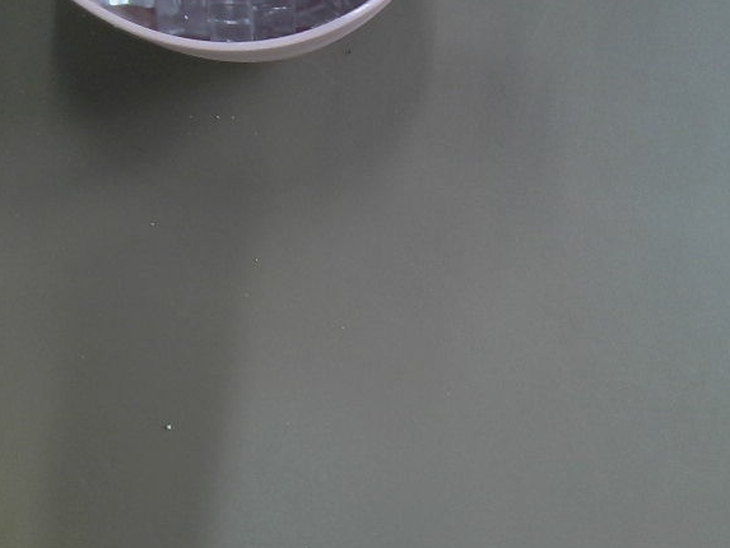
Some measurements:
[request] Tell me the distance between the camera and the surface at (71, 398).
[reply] 12.7 inches
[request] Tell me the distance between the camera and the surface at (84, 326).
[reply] 12.7 inches
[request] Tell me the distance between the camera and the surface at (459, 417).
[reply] 13.1 inches
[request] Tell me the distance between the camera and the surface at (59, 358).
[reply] 12.7 inches
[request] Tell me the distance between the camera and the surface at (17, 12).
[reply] 12.4 inches
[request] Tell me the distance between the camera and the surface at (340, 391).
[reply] 13.0 inches
